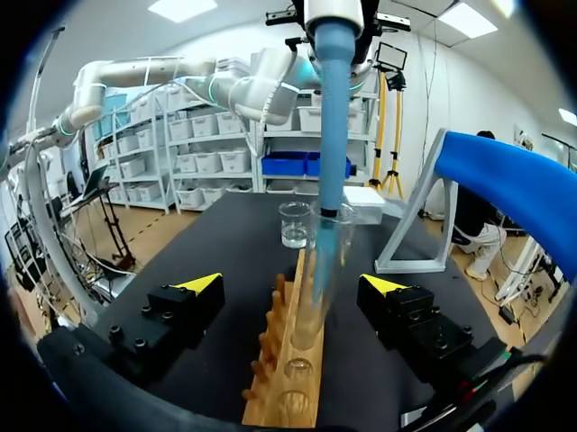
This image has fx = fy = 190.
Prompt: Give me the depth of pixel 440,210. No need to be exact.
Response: 216 centimeters

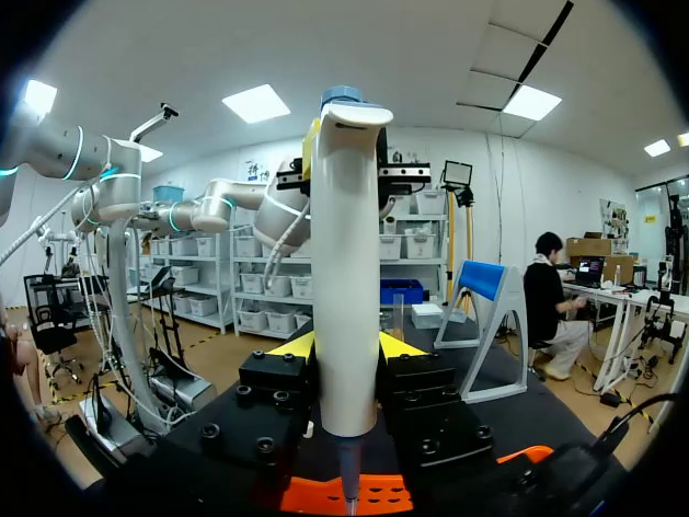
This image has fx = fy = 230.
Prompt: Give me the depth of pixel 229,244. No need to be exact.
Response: 283 centimeters

